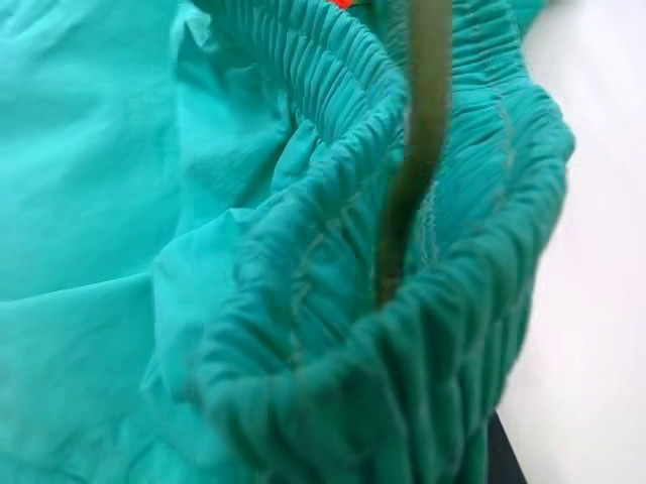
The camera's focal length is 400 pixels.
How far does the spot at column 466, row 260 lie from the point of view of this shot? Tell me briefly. The z-distance from the camera to the spot at column 466, row 260 is 77 mm.
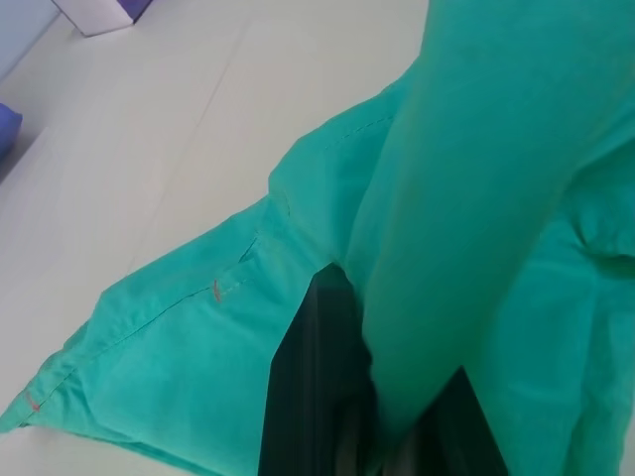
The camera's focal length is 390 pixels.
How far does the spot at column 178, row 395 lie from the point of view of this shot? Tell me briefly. The z-distance from the camera to the spot at column 178, row 395 is 123 mm.
